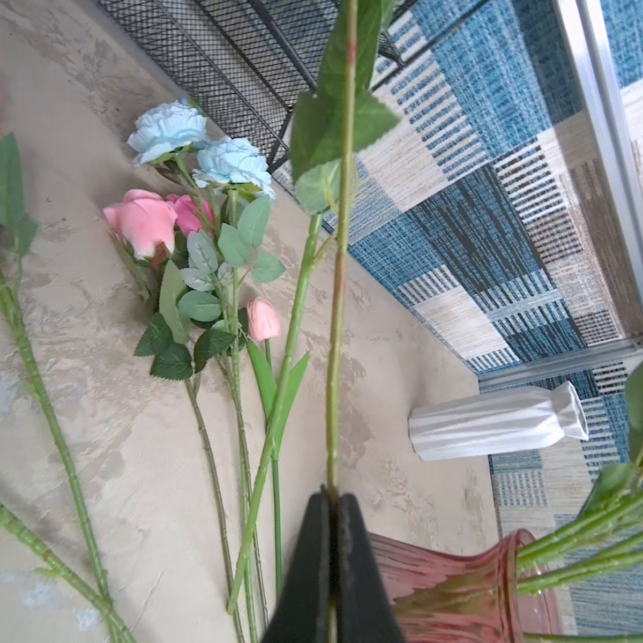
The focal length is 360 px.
> If the pink bloom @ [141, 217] is pushed straight away from the red vase, which way does the pink bloom slide in the image, right or left?
left
> For the red vase to come late in a sideways sweep across the picture, which side should the sweep start on, right or left?
left
> Which image direction, right or left, takes a centred tool toward the pink bloom?
left
